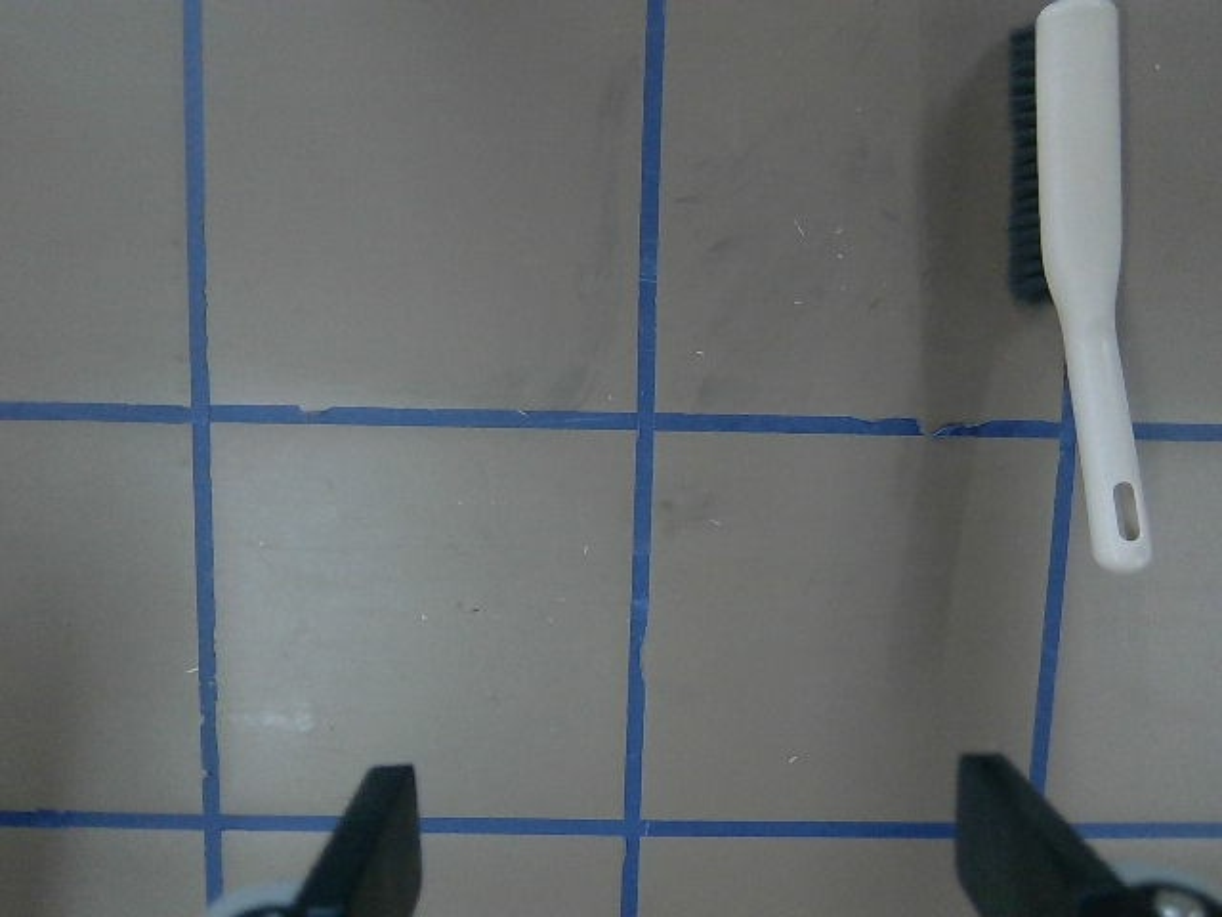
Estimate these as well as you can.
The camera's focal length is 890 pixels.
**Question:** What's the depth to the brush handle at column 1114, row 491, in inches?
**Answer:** In this image, the depth of the brush handle at column 1114, row 491 is roughly 16.5 in.

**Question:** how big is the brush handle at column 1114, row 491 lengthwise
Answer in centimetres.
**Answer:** The real-world length of the brush handle at column 1114, row 491 comes to approximately 12.0 cm.

